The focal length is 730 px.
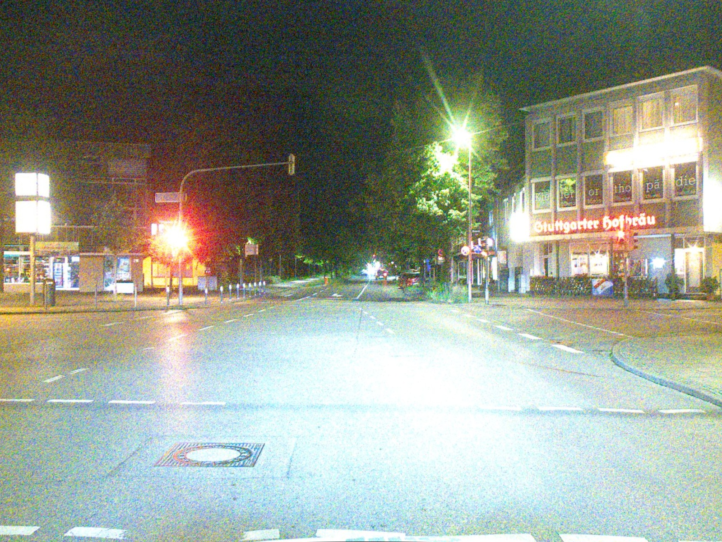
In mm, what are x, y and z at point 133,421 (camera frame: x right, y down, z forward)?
(-2312, 1455, 7435)

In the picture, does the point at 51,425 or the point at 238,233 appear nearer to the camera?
the point at 51,425

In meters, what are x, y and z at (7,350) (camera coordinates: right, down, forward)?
(-6.98, 1.50, 14.43)

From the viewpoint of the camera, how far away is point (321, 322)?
22.5 meters

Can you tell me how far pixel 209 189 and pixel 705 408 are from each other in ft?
178

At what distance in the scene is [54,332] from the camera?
1898cm

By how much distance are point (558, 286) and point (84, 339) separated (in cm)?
2835

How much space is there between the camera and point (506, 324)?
21.9 metres

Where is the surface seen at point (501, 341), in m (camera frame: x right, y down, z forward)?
(3.22, 1.53, 16.70)

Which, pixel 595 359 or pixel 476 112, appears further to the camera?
pixel 476 112

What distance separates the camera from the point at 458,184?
3893 cm

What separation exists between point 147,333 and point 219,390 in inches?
371

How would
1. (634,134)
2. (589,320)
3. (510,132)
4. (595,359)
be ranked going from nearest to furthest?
(595,359), (589,320), (634,134), (510,132)

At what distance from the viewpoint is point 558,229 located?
128 feet

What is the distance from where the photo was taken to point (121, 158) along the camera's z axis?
5226 centimetres

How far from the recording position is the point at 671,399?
29.7 feet

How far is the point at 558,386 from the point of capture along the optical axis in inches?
394

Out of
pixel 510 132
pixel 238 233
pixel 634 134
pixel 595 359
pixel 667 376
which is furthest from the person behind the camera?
pixel 238 233

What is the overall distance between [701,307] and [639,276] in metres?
5.89

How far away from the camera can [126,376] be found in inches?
413

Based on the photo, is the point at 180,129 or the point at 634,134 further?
the point at 180,129

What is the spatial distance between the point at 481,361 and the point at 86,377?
637 cm

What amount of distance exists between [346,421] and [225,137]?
54.1m
